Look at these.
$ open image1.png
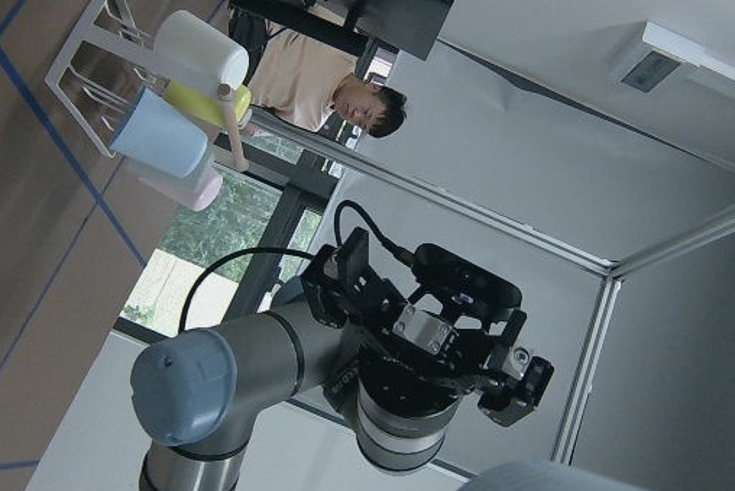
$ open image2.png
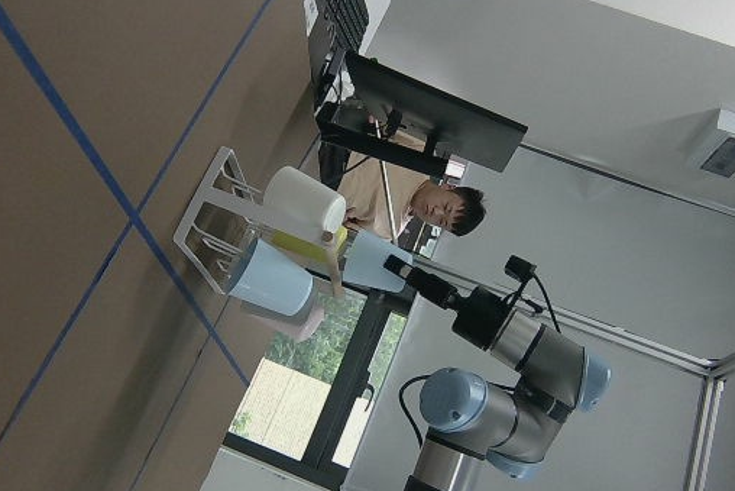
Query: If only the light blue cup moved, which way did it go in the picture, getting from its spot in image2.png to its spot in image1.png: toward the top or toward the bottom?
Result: Toward the top.
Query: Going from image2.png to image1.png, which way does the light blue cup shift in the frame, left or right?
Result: Left.
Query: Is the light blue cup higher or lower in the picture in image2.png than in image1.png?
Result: Lower.
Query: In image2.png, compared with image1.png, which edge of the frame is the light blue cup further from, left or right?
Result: Left.
